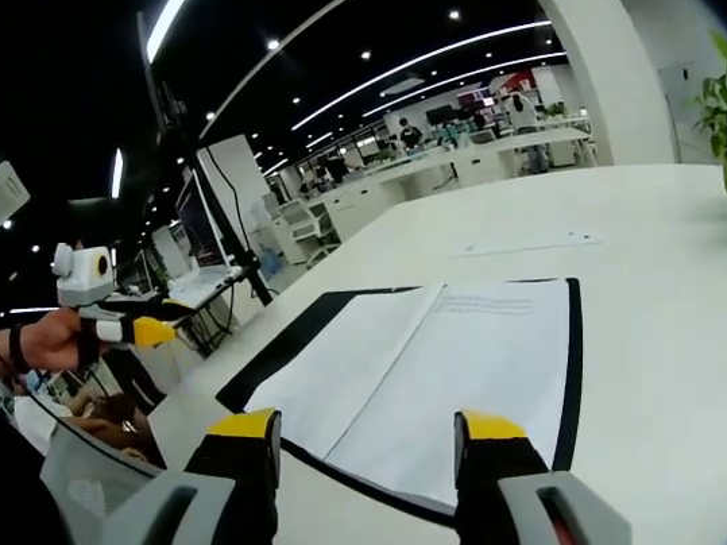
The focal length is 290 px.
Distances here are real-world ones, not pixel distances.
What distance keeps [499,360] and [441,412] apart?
0.256 feet

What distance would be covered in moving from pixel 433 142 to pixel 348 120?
1.849m

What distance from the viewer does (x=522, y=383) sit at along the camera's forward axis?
0.681 feet

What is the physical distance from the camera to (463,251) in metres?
0.528

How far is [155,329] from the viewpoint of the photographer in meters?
0.223

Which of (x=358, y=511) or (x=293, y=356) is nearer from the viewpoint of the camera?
(x=358, y=511)

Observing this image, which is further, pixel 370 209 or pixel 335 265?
pixel 370 209

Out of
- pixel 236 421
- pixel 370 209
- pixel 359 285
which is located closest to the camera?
pixel 236 421

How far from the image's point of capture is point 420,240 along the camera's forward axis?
681 millimetres

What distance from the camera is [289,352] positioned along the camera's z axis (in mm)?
447

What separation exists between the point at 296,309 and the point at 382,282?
7.94 inches

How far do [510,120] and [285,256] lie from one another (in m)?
4.063

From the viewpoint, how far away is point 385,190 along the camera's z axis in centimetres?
275.4

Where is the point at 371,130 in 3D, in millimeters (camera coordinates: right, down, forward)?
(179, -3111, 5682)

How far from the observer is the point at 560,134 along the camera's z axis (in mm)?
1900

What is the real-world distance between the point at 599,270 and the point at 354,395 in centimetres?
36.5

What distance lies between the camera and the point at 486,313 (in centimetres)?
32.0

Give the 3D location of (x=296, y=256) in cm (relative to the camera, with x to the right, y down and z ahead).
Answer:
(-89.7, -21.3, 373.5)

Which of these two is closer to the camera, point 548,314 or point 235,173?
point 548,314

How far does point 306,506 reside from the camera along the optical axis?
0.184 m

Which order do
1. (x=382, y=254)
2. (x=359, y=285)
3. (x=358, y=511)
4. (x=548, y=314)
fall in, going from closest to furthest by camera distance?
(x=358, y=511) → (x=548, y=314) → (x=359, y=285) → (x=382, y=254)

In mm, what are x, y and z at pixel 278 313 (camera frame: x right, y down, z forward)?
(-194, 92, 627)

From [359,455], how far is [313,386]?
138 millimetres
